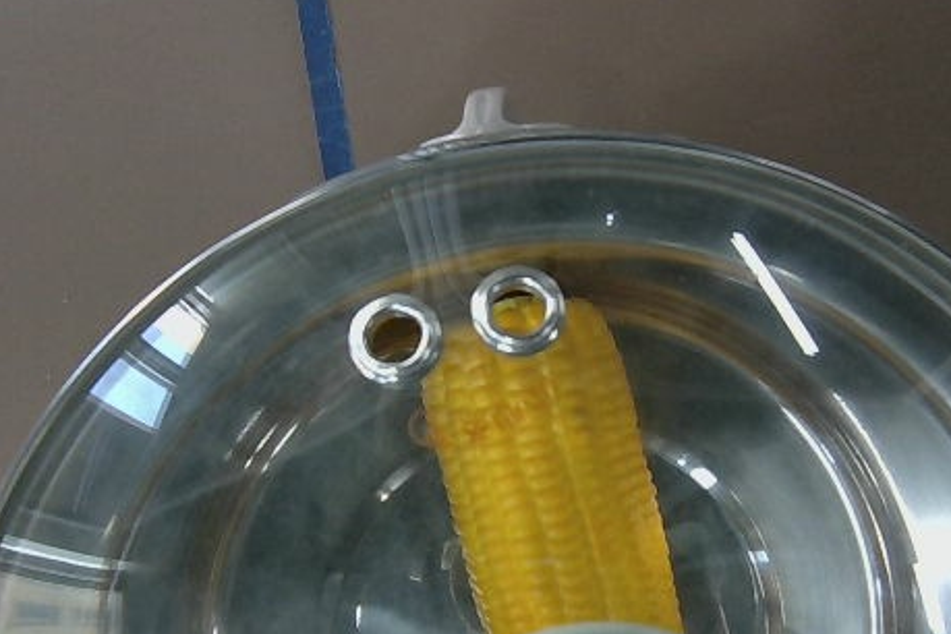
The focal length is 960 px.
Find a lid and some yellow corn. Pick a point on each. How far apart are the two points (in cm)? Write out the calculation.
Lid: at (216, 616), depth ≈ 23.0 cm
Yellow corn: at (533, 434), depth ≈ 22.1 cm
Gap in the image plane ≈ 8.8 cm
Depth gap = 23.0 − 22.1 = 0.9 cm
Distance = √(gap in the image plane² + depth gap²) = √(8.8² + 0.9²) = 8.8 cm
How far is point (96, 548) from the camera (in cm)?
19.3
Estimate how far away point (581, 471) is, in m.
0.222
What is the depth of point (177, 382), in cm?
19.2
